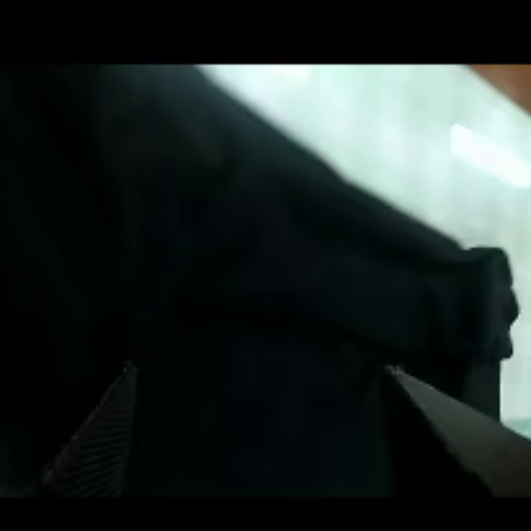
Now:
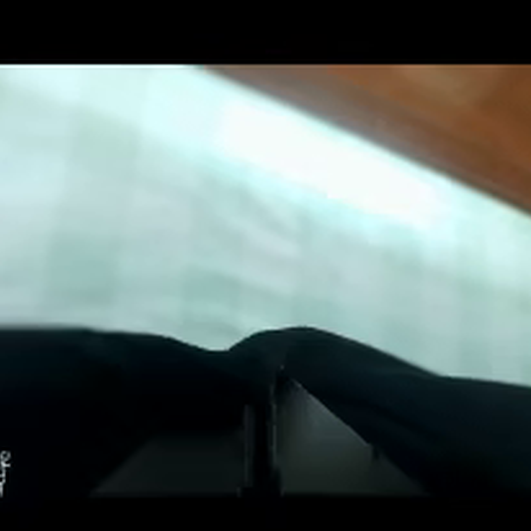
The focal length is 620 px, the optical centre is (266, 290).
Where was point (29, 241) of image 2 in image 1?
out of view
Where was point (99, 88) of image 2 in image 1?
out of view
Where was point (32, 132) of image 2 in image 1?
out of view
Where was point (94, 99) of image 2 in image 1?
out of view
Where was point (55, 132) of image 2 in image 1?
out of view
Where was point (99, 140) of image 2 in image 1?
out of view
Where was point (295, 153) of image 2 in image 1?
out of view
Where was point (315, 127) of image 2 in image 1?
out of view
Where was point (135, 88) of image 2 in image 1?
out of view
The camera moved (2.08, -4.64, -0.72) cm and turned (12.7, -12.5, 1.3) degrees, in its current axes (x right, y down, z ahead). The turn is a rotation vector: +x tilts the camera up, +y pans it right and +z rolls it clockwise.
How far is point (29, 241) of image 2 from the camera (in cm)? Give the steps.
Same point in image 1: out of view, so can't triangulate
Depth by eye ≈ 32.1 cm
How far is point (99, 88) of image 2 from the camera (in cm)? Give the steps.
Same point in image 1: out of view, so can't triangulate
Depth by eye ≈ 35.9 cm
